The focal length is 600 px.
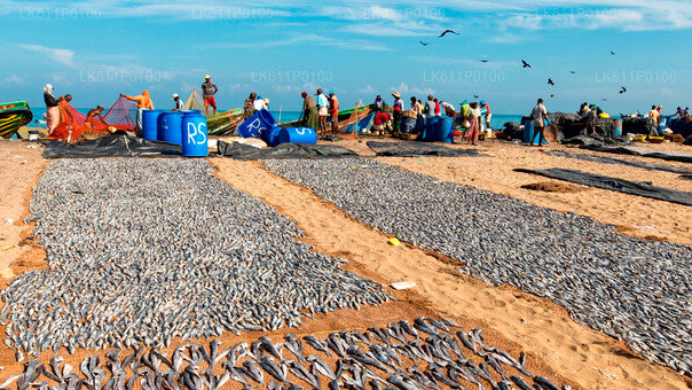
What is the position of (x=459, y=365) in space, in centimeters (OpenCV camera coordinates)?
(115, 171, 581)

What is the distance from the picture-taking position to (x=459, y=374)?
5.63m

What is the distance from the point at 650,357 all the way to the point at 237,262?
238 inches

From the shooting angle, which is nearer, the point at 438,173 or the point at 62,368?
the point at 62,368

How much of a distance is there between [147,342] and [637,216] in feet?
38.1

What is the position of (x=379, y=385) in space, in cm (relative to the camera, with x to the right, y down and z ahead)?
(32, 176, 539)

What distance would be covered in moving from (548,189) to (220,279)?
39.8ft

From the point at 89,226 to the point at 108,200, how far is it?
3124 millimetres

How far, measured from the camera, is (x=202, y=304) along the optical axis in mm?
7525

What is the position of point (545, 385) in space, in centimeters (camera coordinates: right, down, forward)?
(188, 179, 535)

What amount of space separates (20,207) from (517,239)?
37.4ft

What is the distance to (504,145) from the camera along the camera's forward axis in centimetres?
3387

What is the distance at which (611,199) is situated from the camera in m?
16.3

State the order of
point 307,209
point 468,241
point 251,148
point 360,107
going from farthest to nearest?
point 360,107, point 251,148, point 307,209, point 468,241

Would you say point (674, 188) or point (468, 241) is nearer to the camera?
point (468, 241)

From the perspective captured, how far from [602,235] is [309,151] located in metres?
15.6

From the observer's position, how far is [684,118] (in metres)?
44.4

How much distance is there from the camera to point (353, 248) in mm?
10998

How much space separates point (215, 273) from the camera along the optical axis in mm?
8857

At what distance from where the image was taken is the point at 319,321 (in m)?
7.08

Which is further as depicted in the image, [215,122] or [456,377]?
[215,122]

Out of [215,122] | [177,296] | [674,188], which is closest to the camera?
[177,296]

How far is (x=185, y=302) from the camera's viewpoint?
25.0ft
